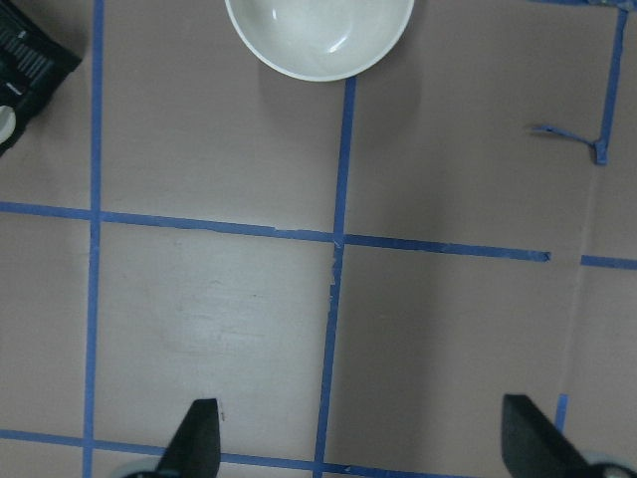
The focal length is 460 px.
1. State the lateral offset of the bowl located at x=313, y=40 with respect to the gripper tips. In inches, please.
Left: 0.9 inches
2. In the wrist-mounted camera's picture, how far above or below the tool's aim does the bowl located at x=313, y=40 appear? In inches, please.
Up: 8.3 inches
3. Determine if the end effector, advanced 26 inches along its pointing direction, would still be short of the bowl located at x=313, y=40. (Y/N)
N
